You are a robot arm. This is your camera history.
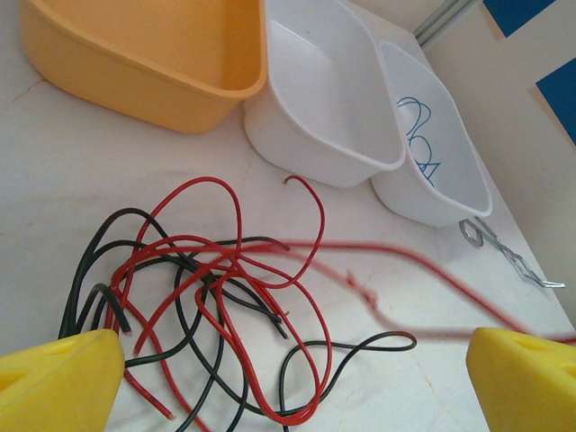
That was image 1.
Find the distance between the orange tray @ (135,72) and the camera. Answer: Approximately 21.1cm
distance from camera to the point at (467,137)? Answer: Approximately 48.0cm
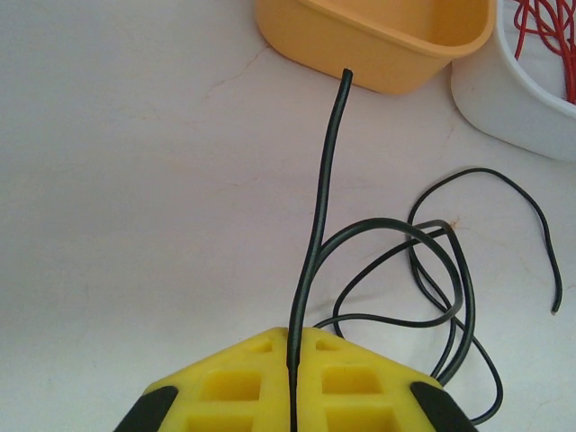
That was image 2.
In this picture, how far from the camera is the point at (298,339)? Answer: Approximately 8.1cm
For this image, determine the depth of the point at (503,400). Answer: Approximately 22.7cm
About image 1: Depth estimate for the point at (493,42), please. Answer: Approximately 70.8cm
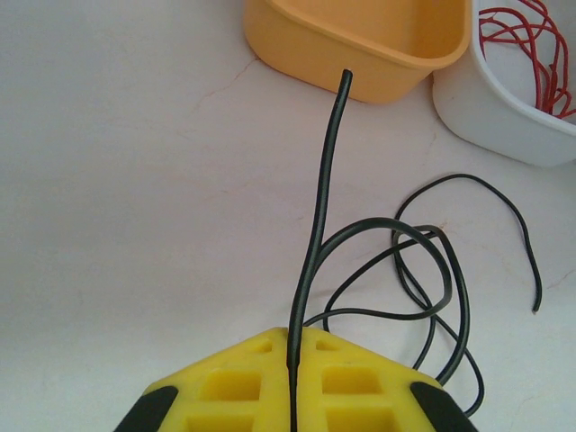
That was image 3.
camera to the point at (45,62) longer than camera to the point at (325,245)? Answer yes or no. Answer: Yes
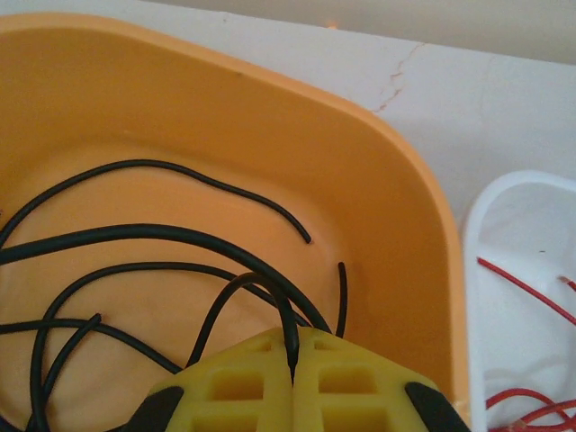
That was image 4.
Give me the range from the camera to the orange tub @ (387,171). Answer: Approximately 13.0cm
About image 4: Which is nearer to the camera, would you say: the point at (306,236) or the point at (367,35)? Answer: The point at (306,236)
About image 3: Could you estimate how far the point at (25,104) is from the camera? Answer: Approximately 21.1cm
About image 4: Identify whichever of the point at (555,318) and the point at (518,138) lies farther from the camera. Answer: The point at (518,138)
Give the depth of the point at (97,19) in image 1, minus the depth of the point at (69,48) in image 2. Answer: 5.6cm
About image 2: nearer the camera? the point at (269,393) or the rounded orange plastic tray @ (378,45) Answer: The point at (269,393)
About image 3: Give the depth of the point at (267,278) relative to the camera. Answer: Approximately 21.9cm
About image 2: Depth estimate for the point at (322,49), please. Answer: Approximately 23.2cm
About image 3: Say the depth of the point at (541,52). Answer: Approximately 36.2cm
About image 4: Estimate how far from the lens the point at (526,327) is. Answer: Approximately 19.1cm
